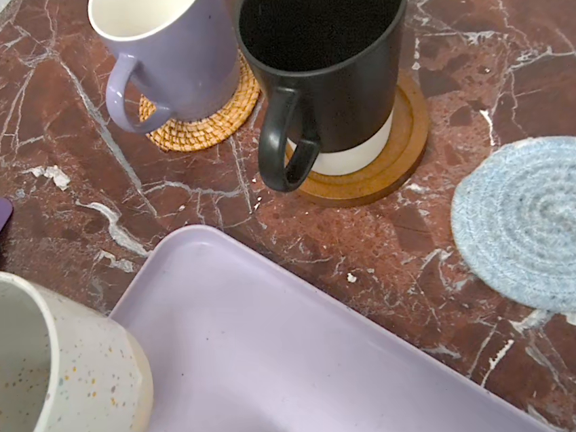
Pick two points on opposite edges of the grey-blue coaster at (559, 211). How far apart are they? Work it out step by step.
True span ≈ 10.4 cm
Opposite edges: (560, 136), (560, 311)
Span in the image = 311 - 136 = 175 px
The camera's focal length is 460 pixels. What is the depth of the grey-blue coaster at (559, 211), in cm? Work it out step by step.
Distance from the camera = focal length × true span / span in the image = 460 × 10.4 / 175 = 27.3 cm
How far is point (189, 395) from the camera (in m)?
0.29
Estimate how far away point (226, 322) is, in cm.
30.2
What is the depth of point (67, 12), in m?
0.47
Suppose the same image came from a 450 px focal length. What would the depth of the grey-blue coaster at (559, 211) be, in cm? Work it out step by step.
Distance from the camera = focal length × true span / span in the image = 450 × 10.4 / 175 = 26.7 cm
